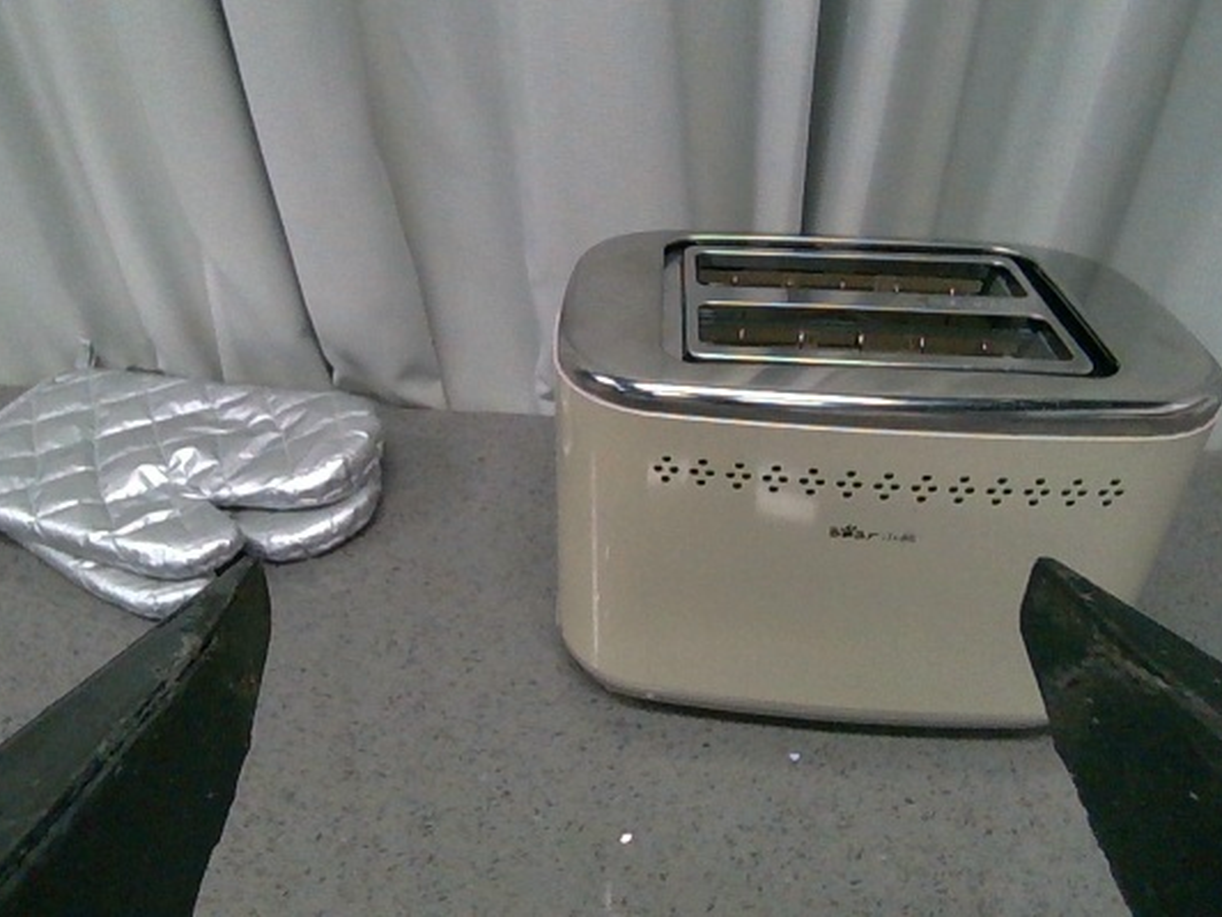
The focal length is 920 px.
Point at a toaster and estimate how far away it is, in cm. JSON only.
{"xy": [876, 479], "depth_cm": 32.8}
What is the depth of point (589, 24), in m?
0.489
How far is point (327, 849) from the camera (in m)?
0.362
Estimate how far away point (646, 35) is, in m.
0.496
